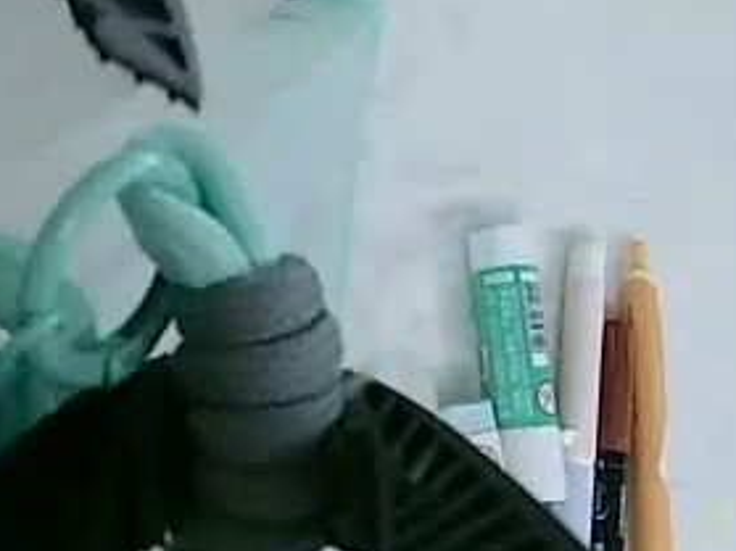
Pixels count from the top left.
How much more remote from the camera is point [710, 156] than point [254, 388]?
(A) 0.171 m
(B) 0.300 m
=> B
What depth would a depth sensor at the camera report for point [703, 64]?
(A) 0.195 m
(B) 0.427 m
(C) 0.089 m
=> B
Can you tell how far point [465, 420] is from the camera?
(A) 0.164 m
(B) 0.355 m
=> B
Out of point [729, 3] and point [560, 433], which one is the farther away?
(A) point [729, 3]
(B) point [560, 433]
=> A
